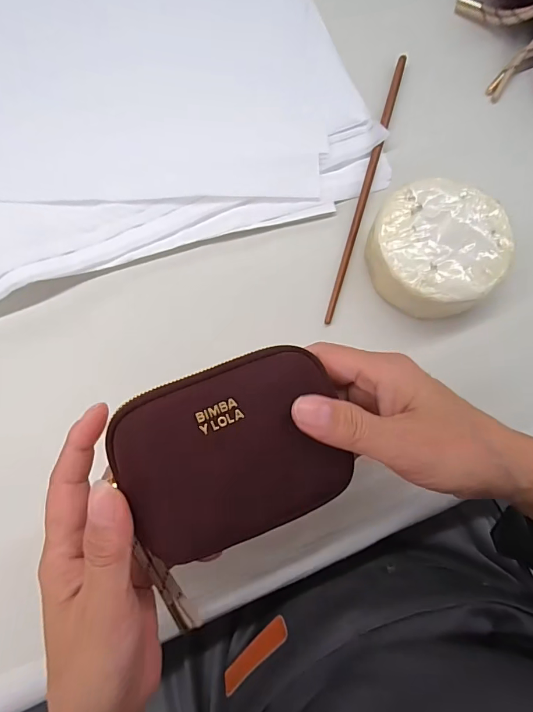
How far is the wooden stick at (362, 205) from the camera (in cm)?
33.4
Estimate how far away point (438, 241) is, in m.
0.285
